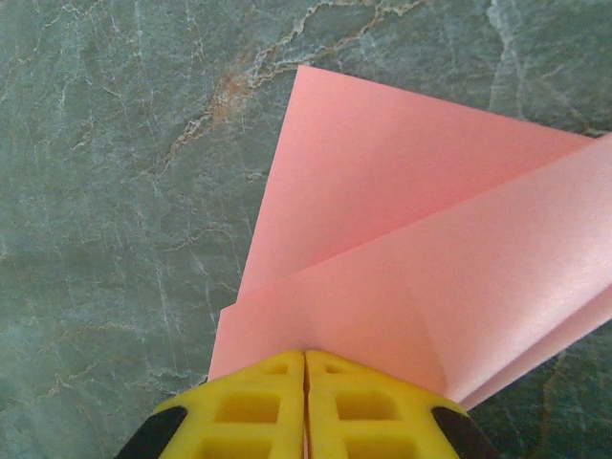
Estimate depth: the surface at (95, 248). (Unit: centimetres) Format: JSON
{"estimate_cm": 13.6}
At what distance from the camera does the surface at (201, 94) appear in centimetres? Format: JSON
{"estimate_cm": 10.1}
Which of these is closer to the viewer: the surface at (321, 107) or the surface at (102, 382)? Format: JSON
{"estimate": "surface at (321, 107)"}
